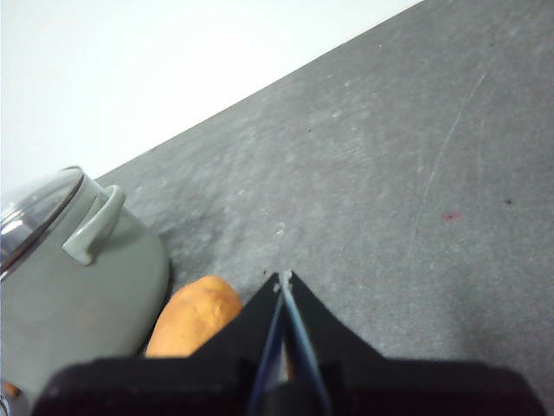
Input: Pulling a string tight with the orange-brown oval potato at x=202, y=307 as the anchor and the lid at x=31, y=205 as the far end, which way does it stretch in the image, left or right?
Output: left
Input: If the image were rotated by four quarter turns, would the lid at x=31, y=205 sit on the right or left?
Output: left
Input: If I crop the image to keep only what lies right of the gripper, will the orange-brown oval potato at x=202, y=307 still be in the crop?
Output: no
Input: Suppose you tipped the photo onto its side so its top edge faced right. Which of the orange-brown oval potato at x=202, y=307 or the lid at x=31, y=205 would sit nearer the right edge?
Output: the lid
